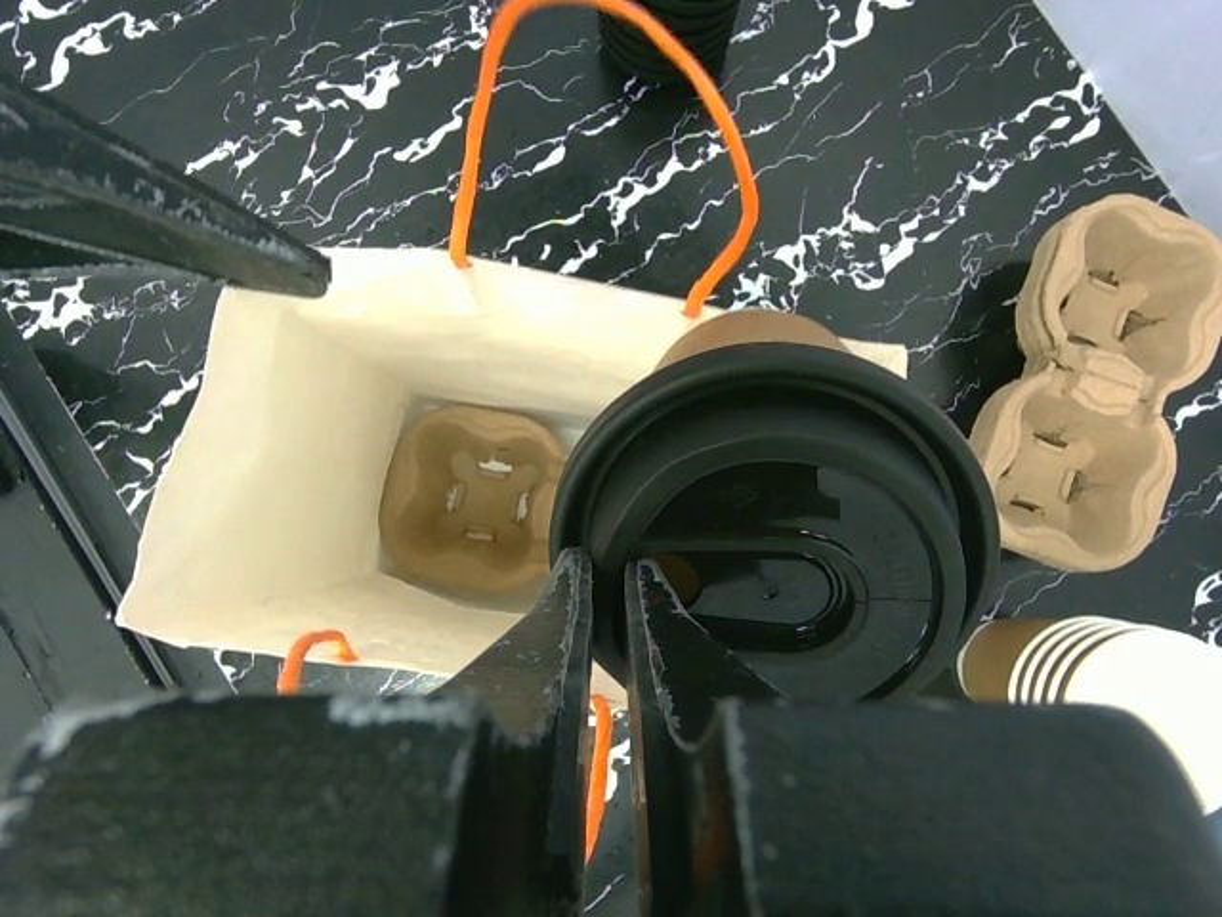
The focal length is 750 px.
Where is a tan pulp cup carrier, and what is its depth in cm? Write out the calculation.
Pixel: (1117, 316)
Opposite edges: (1037, 558), (1160, 206)
Apparent size = √((1160 - 1037)² + (558 - 206)²) = 373 px
True size ≈ 21.6 cm
Distance = focal length · true size / apparent size = 750 · 21.6 / 373 = 43.4 cm
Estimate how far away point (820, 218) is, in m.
0.50
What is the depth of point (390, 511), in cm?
44.6
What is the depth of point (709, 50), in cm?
46.8
